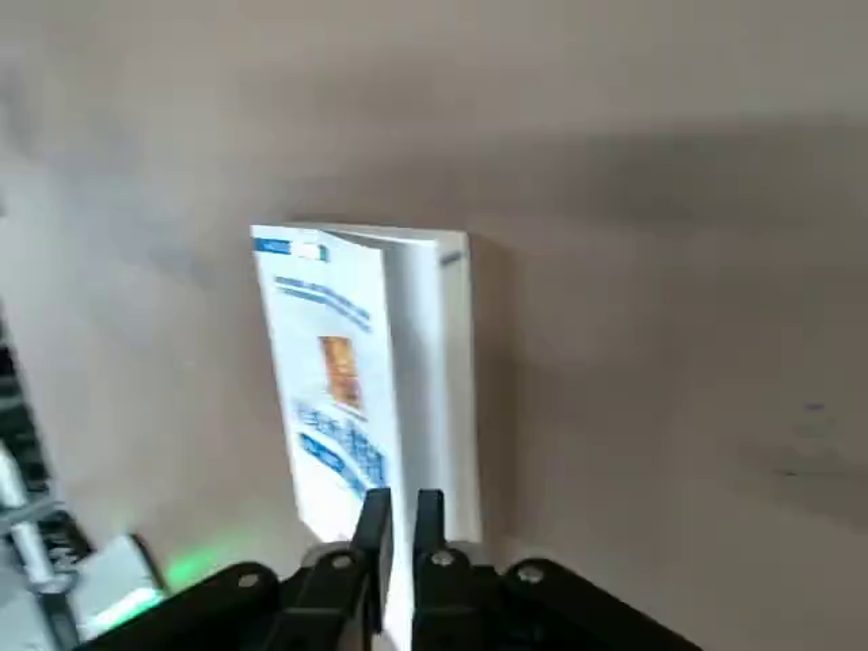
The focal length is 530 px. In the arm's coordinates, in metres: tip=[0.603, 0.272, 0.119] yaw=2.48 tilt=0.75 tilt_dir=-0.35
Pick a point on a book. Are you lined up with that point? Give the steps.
Book: at (360, 368)
Where the gripper would land if it went straight down: (589, 383)
Offset right in the image ≈ -0.112 m
Offset up in the image ≈ -0.010 m, after correcting for the viewing angle (in raw pixels, the point is above the landing spot)
Image right, in the arm's axes = (cos(yaw), sin(yaw)) = (cos(2.48), sin(2.48)) = (-0.789, 0.614)
Image up, in the arm's axes = (-sin(yaw), cos(yaw)) = (-0.614, -0.789)
Move = offset right × image right + offset up × image up = -0.112 × (-0.789, 0.614) + (-0.010) × (-0.614, -0.789) = (0.095, -0.061) m
New position = tip + move = (0.603, 0.272) + (0.095, -0.061) = (0.698, 0.211) m
Distance to move = √(0.095² + (-0.061)²) = 0.113 m
Lined up (within 0.02 m)? 0.113 ≥ 0.02, so no
